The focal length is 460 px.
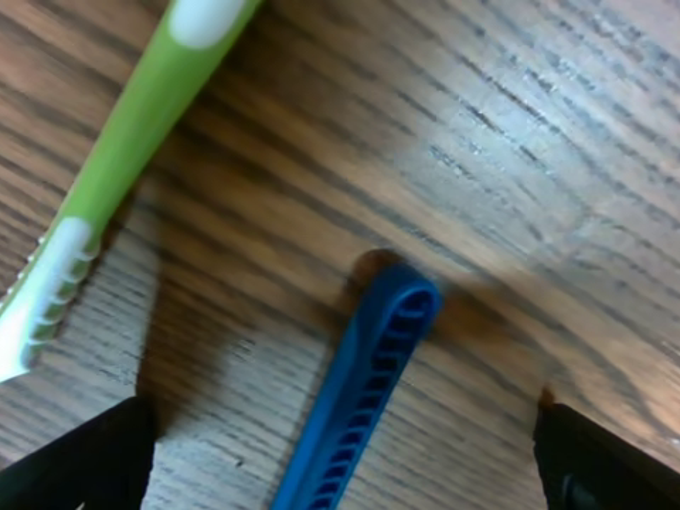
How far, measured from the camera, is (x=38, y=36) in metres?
0.074

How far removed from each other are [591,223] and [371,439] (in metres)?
0.062

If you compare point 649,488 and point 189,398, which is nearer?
point 649,488

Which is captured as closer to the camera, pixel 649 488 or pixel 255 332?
pixel 649 488

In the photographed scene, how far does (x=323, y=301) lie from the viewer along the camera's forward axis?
8.8cm

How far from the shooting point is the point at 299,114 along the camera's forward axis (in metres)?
0.077

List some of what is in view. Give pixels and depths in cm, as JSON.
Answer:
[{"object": "green toothbrush", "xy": [78, 241], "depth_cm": 7.8}]

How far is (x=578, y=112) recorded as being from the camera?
0.076 m

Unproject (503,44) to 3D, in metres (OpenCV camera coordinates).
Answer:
(0.026, -0.034, 0.073)

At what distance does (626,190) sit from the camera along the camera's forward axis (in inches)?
3.16

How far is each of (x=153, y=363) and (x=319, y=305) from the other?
3.7 cm

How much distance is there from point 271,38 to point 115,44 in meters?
0.025

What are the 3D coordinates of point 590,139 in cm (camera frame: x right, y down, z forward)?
(4.3, -2.0, 7.8)

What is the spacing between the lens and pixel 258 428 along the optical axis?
9.9 centimetres

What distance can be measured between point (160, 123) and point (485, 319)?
6.7cm

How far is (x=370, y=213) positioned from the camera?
3.25 inches

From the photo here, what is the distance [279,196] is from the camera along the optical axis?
82 mm
